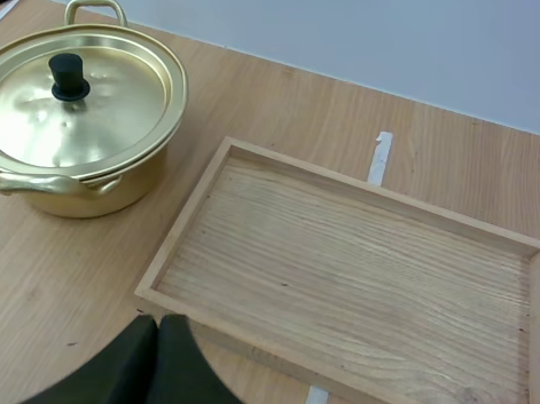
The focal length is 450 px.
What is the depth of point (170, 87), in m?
0.34
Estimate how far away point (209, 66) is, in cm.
46.6
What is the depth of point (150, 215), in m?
0.36
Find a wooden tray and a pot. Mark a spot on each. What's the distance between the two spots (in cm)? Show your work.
Wooden tray: pixel (409, 307), depth ≈ 30.7 cm
Pot: pixel (71, 111), depth ≈ 31.1 cm
Gap in the image plane ≈ 27.3 cm
Depth gap = 31.1 - 30.7 = 0.4 cm
Total distance = sqrt(gap in the image plane^2 + depth gap^2) = sqrt(27.3^2 + 0.4^2) = 27.3 cm
